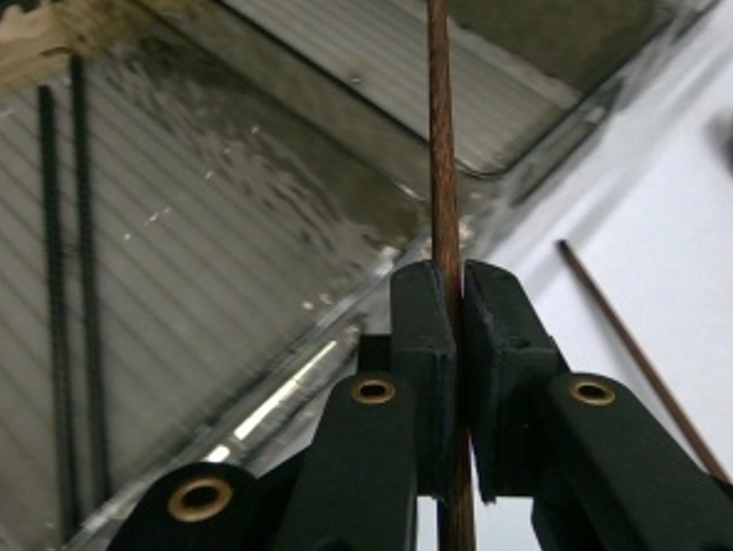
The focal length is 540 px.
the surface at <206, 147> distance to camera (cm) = 25.8
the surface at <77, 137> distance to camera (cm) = 27.2
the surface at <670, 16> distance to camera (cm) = 24.6
